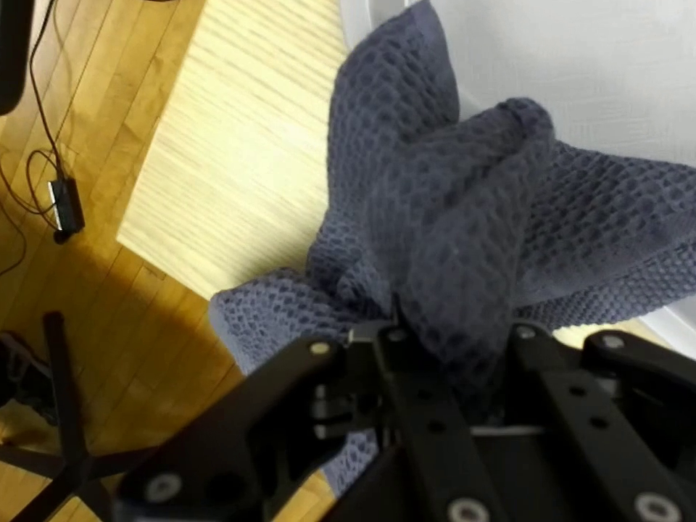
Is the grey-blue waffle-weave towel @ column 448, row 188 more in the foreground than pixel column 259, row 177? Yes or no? yes
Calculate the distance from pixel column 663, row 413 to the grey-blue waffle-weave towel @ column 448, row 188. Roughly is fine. 7 centimeters
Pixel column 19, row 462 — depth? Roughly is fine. 135 centimeters
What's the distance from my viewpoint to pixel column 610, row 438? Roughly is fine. 8 centimeters
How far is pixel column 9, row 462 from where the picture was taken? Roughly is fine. 137 centimeters
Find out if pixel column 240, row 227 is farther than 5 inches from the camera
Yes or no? yes
